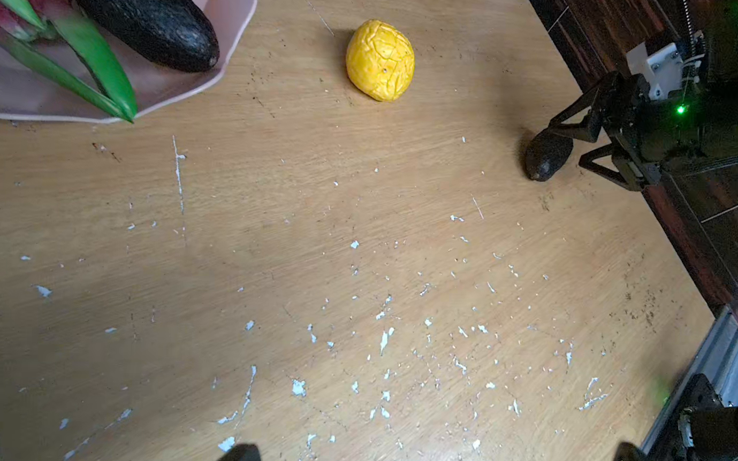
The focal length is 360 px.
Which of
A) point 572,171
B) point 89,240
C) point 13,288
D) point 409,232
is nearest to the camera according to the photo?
point 13,288

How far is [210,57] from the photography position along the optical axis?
0.816 feet

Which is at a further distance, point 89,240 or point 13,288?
point 89,240

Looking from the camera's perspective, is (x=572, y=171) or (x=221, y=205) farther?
(x=572, y=171)

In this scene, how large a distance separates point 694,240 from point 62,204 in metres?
0.80

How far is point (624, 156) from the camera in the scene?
1.089ft

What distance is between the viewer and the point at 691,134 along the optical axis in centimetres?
27.6

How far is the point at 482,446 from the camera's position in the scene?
28.4 cm

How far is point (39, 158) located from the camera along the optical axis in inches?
10.17

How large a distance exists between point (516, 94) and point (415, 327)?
405mm

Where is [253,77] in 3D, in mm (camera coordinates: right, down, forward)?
(-99, -126, 351)

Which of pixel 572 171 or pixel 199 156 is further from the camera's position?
pixel 572 171

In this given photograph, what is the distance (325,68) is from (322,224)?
0.560ft

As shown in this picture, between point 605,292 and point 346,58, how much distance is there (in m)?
0.41

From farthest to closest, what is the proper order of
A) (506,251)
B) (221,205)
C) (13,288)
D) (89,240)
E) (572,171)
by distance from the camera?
(572,171)
(506,251)
(221,205)
(89,240)
(13,288)

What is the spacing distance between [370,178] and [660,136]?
271 millimetres

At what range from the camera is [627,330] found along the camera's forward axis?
16.57 inches

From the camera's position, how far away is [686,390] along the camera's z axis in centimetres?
41.1

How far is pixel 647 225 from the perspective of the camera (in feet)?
1.83

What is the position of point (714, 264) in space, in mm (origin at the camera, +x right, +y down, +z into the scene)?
(589, 54, 529)

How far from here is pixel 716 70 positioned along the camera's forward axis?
25.2 centimetres

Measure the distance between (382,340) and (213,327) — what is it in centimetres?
12.1

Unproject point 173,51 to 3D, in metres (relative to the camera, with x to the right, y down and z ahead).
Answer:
(-0.111, -0.096, 0.237)
